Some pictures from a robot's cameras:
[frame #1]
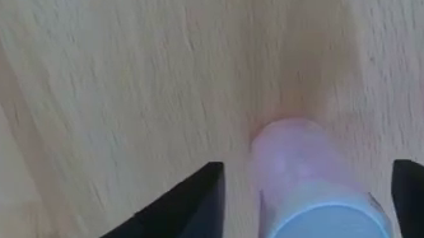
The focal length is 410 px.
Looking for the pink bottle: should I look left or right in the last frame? right
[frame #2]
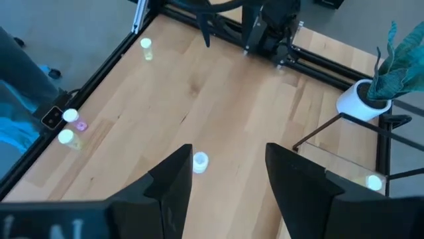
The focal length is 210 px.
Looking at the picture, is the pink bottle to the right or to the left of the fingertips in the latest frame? left
